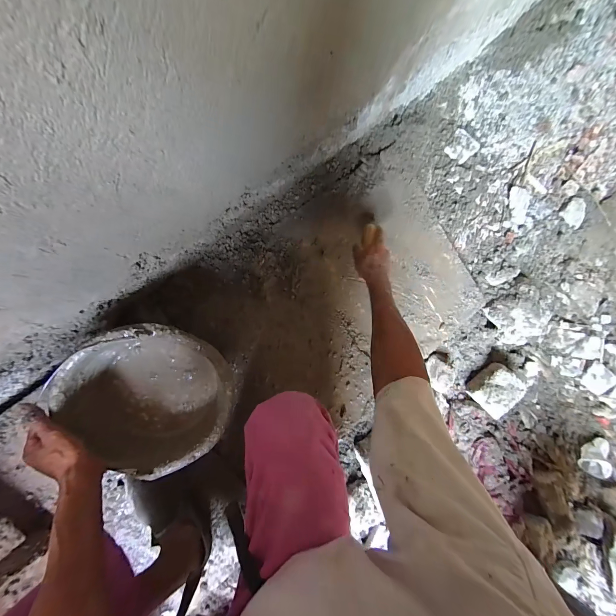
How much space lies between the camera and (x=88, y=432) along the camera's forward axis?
490 mm

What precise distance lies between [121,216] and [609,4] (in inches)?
62.86

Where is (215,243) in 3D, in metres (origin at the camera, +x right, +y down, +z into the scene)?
(-0.209, -0.145, 0.633)

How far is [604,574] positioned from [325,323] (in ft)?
3.38

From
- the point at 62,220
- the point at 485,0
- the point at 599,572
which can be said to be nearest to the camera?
the point at 62,220

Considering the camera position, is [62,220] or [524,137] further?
[524,137]

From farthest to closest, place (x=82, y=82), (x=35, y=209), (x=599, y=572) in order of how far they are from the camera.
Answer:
(x=599, y=572) > (x=35, y=209) > (x=82, y=82)

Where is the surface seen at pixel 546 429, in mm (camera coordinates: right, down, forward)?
(707, 358, 831)

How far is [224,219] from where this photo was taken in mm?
556

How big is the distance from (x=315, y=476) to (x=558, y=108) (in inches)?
51.85

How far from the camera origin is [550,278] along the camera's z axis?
34.30 inches

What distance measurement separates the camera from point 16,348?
38.7 cm

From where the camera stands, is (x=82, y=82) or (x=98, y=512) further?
(x=98, y=512)

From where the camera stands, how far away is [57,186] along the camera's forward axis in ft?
0.77

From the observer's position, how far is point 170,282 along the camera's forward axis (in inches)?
23.93

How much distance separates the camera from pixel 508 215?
869 mm

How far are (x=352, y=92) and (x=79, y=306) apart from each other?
0.54m

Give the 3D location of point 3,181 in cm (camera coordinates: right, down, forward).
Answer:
(-21.9, -9.1, 20.2)

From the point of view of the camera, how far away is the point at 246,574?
14.92 inches

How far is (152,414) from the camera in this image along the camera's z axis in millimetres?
530

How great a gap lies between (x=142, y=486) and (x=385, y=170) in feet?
2.96

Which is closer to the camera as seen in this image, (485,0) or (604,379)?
(485,0)

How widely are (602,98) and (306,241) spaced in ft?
3.85
